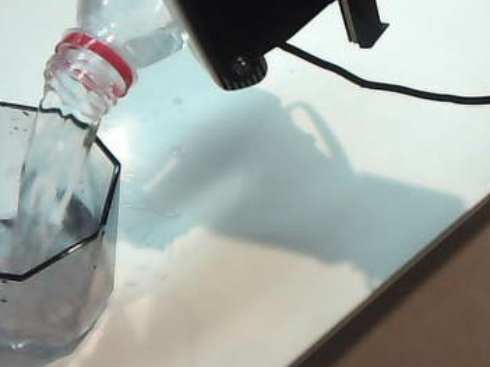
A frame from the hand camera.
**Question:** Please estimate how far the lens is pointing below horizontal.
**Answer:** roughly 55°

